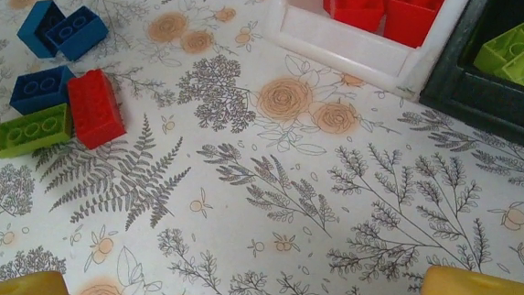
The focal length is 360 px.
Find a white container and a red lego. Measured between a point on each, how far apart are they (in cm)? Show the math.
White container: at (297, 23), depth ≈ 25.4 cm
Red lego: at (98, 123), depth ≈ 27.2 cm
Gap across the image ≈ 16.5 cm
Depth gap = 27.2 − 25.4 = 1.8 cm
Straight-line distance = √(gap across the image² + depth gap²) = √(16.5² + 1.8²) = 16.6 cm
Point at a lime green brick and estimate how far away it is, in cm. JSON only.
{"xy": [41, 128], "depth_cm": 29.5}
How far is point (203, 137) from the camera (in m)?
0.270
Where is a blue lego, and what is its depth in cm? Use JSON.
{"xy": [39, 91], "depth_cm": 30.7}
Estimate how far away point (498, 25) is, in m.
0.247
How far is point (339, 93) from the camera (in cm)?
26.4
